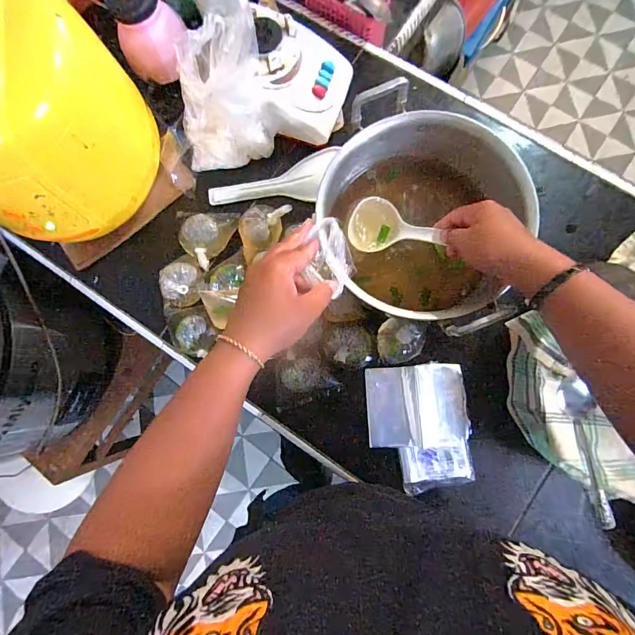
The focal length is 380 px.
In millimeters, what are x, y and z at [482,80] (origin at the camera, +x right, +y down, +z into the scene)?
(672, -970, 1574)

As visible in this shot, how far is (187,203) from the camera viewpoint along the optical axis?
0.642 meters

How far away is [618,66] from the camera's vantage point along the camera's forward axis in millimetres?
1586

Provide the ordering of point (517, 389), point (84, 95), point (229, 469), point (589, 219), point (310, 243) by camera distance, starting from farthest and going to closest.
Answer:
point (229, 469), point (589, 219), point (517, 389), point (84, 95), point (310, 243)

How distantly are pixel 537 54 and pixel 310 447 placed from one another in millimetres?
1921

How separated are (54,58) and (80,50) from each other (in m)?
0.031

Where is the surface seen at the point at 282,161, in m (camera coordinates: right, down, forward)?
(-0.059, -0.260, 0.631)

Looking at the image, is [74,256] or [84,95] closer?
[84,95]

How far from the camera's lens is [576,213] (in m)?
0.620

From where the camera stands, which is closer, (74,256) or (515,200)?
(515,200)

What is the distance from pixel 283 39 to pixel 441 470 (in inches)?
26.05

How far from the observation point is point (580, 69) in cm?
160.4

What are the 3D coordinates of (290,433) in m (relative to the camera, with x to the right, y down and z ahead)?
(-0.043, 0.180, 0.590)

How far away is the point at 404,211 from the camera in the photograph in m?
0.562

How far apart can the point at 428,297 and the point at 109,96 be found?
0.509m

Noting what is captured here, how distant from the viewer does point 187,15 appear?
2.173 feet

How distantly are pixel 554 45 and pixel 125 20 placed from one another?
181.8 centimetres

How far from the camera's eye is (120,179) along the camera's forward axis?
0.546 metres

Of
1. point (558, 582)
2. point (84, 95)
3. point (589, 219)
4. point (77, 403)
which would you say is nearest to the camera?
point (558, 582)

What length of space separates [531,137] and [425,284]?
13.24 inches

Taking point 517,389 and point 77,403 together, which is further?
point 77,403

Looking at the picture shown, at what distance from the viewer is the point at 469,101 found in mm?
635

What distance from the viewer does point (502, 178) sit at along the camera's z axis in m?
0.480
